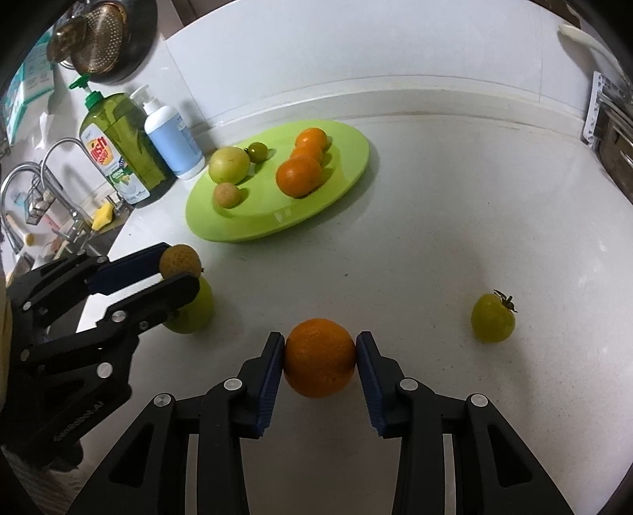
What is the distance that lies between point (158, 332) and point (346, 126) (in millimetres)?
309

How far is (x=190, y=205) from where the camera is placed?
25.6cm

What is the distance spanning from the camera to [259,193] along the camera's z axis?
9.90 inches

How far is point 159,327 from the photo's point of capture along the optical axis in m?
0.193

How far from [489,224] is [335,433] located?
0.195 meters

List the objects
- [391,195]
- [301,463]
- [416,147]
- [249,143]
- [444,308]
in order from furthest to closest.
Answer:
[249,143]
[416,147]
[391,195]
[444,308]
[301,463]

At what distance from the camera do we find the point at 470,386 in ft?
0.370

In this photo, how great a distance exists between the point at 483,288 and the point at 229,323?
0.621ft

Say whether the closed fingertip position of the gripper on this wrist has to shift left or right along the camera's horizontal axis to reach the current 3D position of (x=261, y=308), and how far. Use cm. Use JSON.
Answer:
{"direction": "left", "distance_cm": 4.5}

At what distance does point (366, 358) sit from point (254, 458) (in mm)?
105

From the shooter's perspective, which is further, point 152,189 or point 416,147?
point 152,189

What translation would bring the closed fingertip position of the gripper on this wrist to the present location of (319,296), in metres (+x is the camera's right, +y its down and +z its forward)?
(-0.001, -0.020, 0.042)

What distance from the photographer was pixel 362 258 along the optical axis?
17.9cm

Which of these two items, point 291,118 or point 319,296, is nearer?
point 319,296

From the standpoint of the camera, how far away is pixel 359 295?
164 mm

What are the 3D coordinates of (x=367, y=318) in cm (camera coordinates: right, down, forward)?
(3.1, 3.0, 15.4)

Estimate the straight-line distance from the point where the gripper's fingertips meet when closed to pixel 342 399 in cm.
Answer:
4.1

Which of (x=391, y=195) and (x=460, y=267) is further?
(x=391, y=195)

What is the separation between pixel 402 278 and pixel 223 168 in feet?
0.730

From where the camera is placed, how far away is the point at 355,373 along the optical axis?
0.445 feet

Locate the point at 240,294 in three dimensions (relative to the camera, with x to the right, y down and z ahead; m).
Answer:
(-0.064, 0.018, 0.190)

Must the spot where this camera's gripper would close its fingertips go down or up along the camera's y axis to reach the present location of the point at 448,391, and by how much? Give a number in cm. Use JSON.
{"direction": "down", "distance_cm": 3.3}

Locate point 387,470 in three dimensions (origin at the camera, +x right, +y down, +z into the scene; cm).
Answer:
(3.8, 11.1, 10.0)

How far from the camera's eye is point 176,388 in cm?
15.6

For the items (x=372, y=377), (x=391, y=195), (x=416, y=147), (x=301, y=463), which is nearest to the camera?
(x=372, y=377)

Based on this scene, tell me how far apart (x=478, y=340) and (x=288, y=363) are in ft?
0.379

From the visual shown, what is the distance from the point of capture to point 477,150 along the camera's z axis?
8.63 inches
